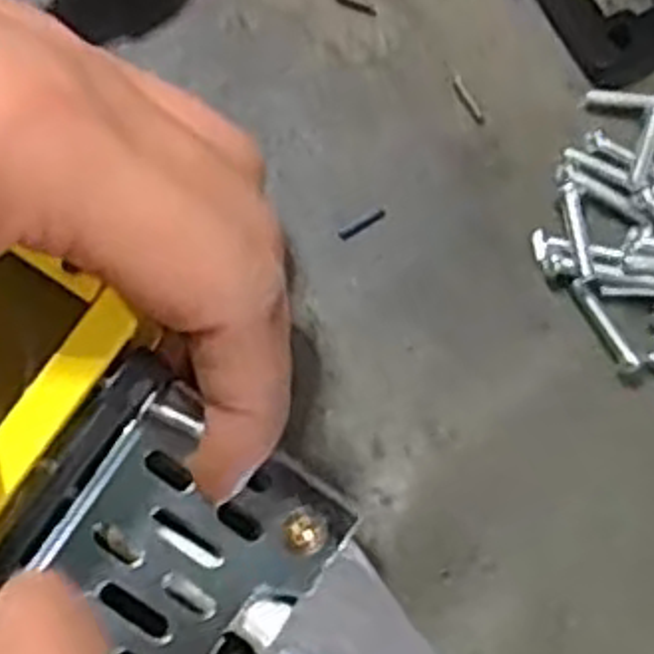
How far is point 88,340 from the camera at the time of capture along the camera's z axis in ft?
0.615

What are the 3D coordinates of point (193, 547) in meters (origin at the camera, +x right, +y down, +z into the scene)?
(-0.024, 0.040, 0.198)

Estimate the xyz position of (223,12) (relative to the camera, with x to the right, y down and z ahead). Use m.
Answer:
(-0.024, -0.071, 0.252)

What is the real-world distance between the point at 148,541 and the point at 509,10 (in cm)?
14.9

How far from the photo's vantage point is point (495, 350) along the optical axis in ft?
0.777

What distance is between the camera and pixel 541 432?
23.3 centimetres

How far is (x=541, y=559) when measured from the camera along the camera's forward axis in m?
0.226

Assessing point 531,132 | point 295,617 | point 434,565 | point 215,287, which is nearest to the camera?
point 215,287

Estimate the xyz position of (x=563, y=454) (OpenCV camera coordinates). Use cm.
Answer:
(4.8, 2.6, 23.3)

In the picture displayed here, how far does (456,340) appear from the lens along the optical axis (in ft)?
0.776

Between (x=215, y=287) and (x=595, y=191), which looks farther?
(x=595, y=191)

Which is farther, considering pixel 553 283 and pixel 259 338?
pixel 553 283

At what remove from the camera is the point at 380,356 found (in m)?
0.234

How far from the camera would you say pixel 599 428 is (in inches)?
9.23

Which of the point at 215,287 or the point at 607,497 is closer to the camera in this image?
the point at 215,287

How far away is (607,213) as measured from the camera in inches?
9.63

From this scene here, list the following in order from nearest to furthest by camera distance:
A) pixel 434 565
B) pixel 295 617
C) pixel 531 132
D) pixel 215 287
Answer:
pixel 215 287 → pixel 295 617 → pixel 434 565 → pixel 531 132

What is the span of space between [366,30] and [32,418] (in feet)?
0.406

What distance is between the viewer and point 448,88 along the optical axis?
0.819 ft

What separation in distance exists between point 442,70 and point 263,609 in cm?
12.6

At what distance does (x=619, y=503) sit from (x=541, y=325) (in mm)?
40

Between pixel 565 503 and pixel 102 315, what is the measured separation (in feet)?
0.340

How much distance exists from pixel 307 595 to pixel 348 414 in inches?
1.74
